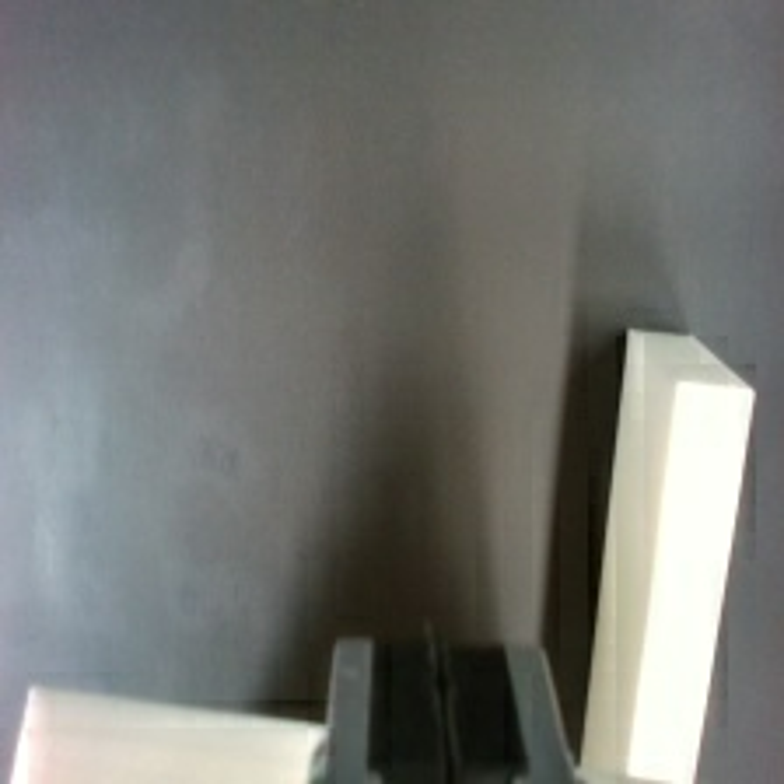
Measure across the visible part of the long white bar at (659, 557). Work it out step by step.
True span: about 3.3 cm
Edges: (607, 552), (726, 564)
Span in pixels = sqrt((726 - 607)^2 + (564 - 552)^2) = 120 px
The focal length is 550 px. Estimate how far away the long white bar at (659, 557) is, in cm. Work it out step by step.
Depth = focal length * true span / span in pixels = 550 * 3.3 / 120 = 15.1 cm
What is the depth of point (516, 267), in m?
0.16
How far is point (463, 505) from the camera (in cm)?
17.7
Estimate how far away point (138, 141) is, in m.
0.15
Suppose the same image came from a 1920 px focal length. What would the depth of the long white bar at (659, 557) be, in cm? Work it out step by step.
Depth = focal length * true span / span in pixels = 1920 * 3.3 / 120 = 52.8 cm
